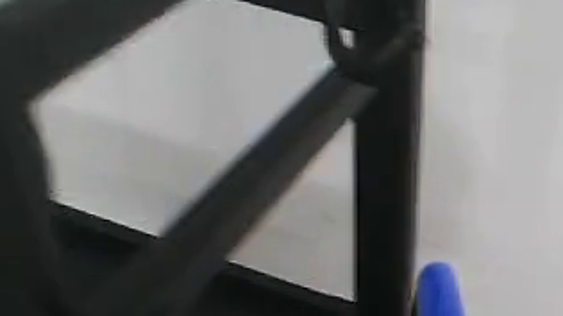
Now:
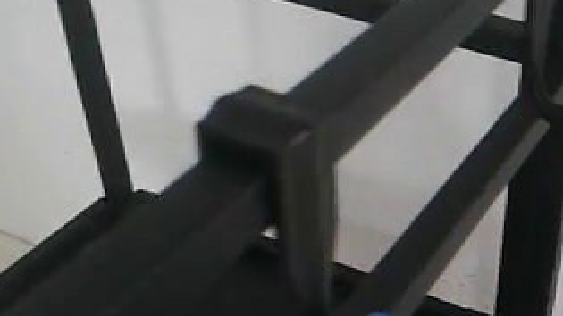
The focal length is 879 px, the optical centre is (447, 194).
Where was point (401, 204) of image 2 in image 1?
hidden
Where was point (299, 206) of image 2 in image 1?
out of view
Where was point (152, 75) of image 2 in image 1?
out of view
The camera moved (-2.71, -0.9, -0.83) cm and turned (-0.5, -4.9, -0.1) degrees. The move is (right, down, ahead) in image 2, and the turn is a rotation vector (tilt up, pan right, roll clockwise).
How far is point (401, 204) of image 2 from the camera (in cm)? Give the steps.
Same point in image 1: hidden, so can't triangulate
Depth by eye ≈ 47.1 cm
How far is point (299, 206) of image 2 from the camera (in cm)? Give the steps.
Same point in image 1: out of view, so can't triangulate
Depth by eye ≈ 12.0 cm
